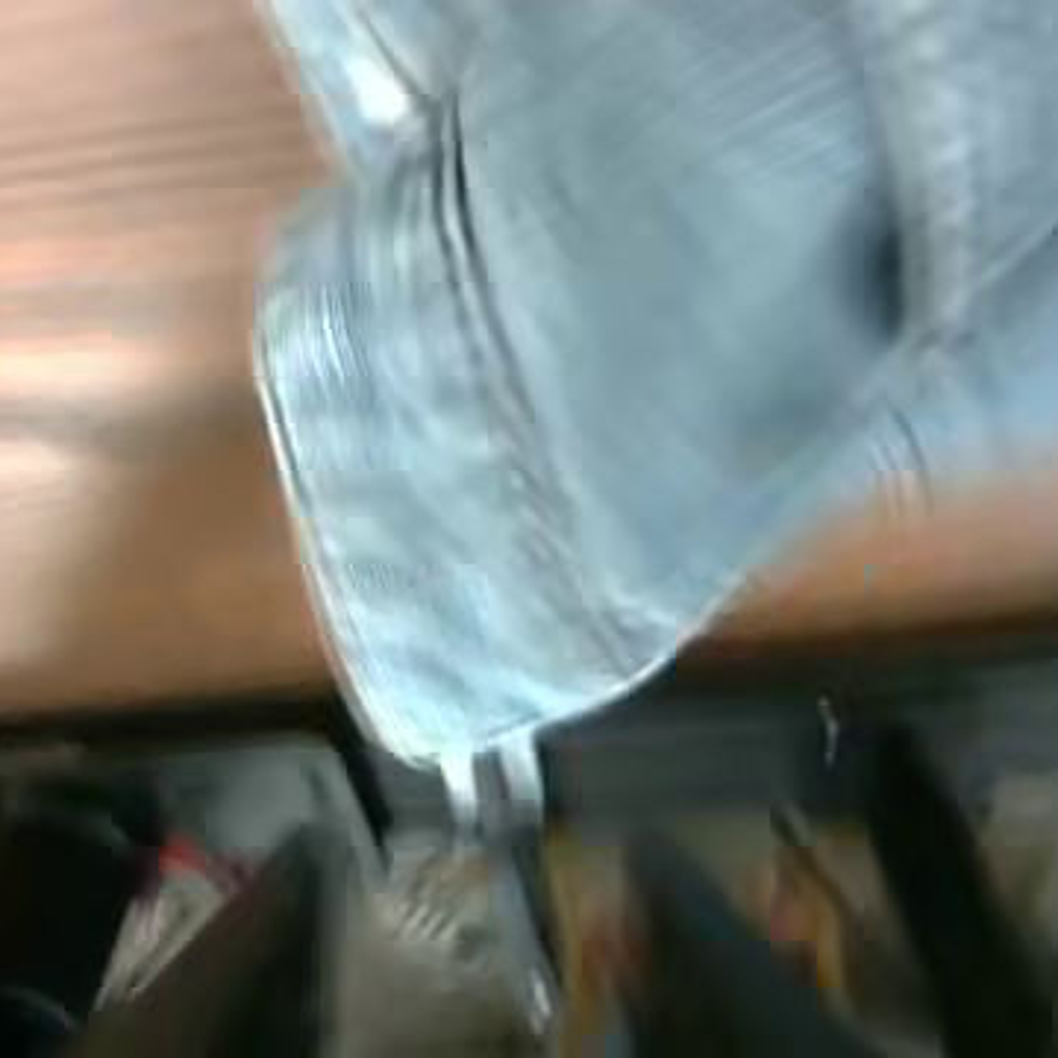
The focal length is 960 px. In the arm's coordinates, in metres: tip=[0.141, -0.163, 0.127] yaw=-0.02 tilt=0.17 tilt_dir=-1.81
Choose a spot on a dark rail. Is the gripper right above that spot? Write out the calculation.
Dark rail: pixel (1018, 721)
Where the gripper would land: (508, 373)
Error right in the picture ≈ 0.140 m
Error up in the picture ≈ -0.107 m
Picture right, in the arm's axes = (cos(yaw), sin(yaw)) = (cos(-0.02), sin(-0.02)) = (1.000, -0.020)
Picture up, in the arm's axes = (-sin(yaw), cos(yaw)) = (0.020, 1.000)
Move = error right · picture right + error up · picture up = 0.140 · (1.000, -0.020) + (-0.107) · (0.020, 1.000) = (0.138, -0.110) m
New position = tip + move = (0.141, -0.163) + (0.138, -0.110) = (0.279, -0.273) m
Length of the move = √(0.138² + (-0.110)²) = 0.176 m
Lined up (within 0.02 m)? 0.176 ≥ 0.02, so no
